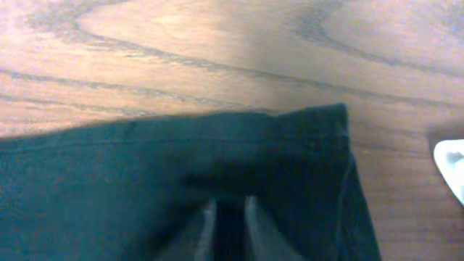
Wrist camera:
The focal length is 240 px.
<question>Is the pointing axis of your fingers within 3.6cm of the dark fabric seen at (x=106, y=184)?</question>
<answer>no</answer>
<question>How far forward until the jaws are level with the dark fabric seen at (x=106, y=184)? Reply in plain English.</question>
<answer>In the pointing direction, the distance still to close between the jaws and the dark fabric seen at (x=106, y=184) is 6mm.</answer>
